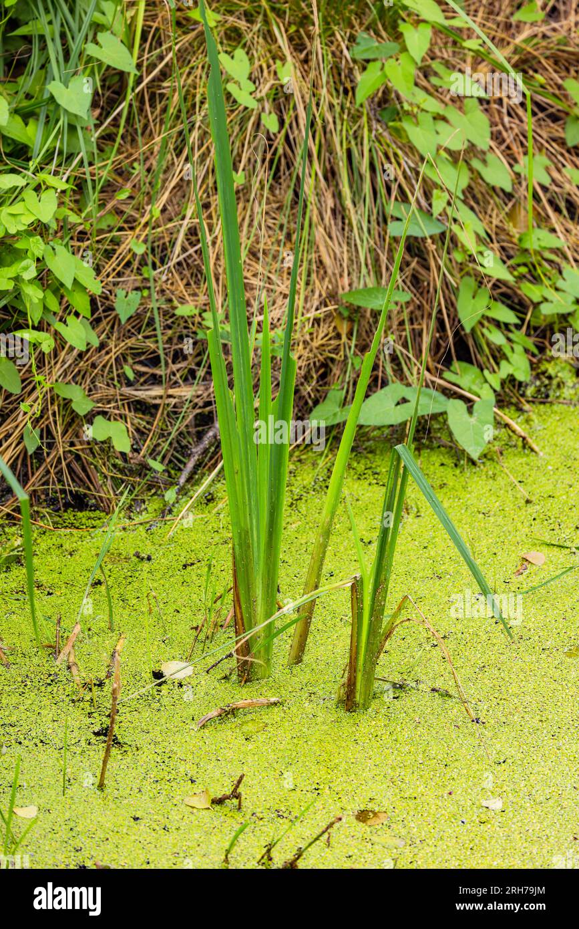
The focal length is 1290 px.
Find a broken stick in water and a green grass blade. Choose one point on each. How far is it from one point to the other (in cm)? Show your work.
Broken stick in water: at (112, 708), depth ~ 107.4 cm
Green grass blade: at (345, 454), depth ~ 109.6 cm
Difference in the image plane ~ 28.9 cm
Depth difference = 109.6 - 107.4 = 2.2 cm
Straight-line distance = sqrt(difference in the image plane**2 + depth difference**2) = sqrt(28.9**2 + 2.2**2) = 29.0 cm
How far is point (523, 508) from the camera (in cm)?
147.8
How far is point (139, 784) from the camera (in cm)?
107.5
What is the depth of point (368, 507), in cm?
149.9
